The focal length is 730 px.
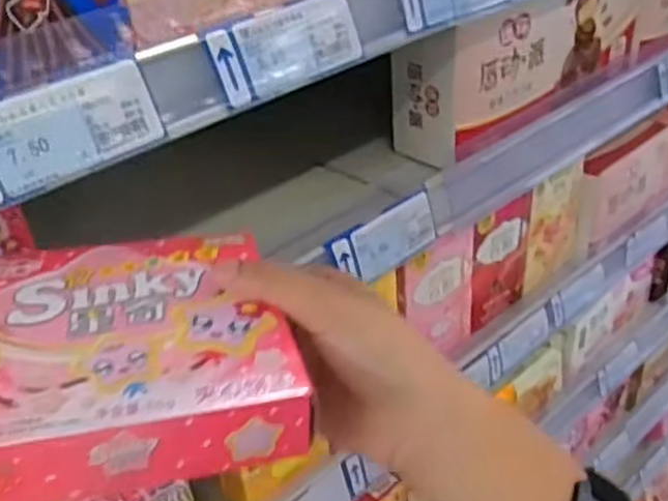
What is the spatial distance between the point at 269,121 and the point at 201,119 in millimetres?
438

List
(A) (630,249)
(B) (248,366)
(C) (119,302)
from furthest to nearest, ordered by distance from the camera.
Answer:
(A) (630,249) > (C) (119,302) > (B) (248,366)

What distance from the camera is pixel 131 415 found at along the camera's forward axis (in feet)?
0.83

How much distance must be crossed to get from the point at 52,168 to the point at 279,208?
0.858 ft

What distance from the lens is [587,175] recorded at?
2.456 ft

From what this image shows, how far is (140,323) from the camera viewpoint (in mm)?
292

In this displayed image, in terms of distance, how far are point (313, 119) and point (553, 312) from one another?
12.60 inches

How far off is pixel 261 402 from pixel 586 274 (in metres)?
0.60

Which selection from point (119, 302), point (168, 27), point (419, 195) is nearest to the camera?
point (119, 302)

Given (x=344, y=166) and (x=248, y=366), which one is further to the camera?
(x=344, y=166)

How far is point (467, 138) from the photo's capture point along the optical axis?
22.33 inches

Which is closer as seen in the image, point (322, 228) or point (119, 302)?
point (119, 302)

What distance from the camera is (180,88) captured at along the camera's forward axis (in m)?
0.35

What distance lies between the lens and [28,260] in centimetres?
32.7

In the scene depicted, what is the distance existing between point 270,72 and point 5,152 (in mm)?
136

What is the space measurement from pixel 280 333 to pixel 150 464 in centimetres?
7.0

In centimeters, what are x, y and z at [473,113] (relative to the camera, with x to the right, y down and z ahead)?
(10.6, -10.3, 56.3)

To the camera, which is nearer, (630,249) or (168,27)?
(168,27)

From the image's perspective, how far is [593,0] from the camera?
0.62 meters

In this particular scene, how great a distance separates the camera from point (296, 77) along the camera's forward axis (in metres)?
0.39

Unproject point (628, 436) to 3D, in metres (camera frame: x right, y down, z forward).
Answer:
(0.472, 0.299, 1.164)

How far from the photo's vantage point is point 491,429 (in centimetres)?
29.4

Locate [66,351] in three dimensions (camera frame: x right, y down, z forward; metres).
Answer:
(-0.101, 0.038, 0.276)
